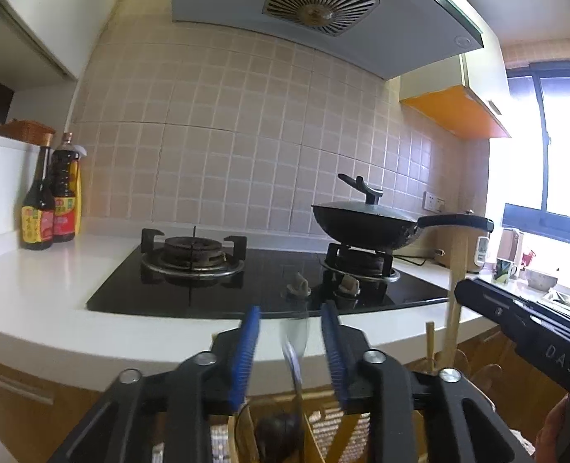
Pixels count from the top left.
**Question:** How far does the camera sit from the surface at [146, 138]? Tell me briefly.
**Answer:** 26.0 inches.

**Question:** Figure out whether the surface at [220, 411] or the surface at [138, 257] is nearer the camera. Answer in a sentence.
**Answer:** It looks like the surface at [220, 411] is nearer.

**Question:** distance from the surface at [231, 411] to the surface at [223, 167]? Tell me briefly.
**Answer:** Around 30.1 inches, point to point.

**Question:** Please report the distance between the lens and the surface at [223, 167]. Answer in a sentence.
**Answer:** It's about 29.9 inches away.

**Question:** What's the range from the camera to the surface at [231, 411]? Answer in a sentence.
**Answer:** I'd estimate 2.4 inches.

**Question:** Can you estimate how far the surface at [305, 250] is from the surface at [357, 200]? Tell me briefly.
**Answer:** 11.3 inches

**Question:** Please report the distance between the lens and the surface at [305, 250]. Tell me briefly.
**Answer:** Around 34.0 inches.

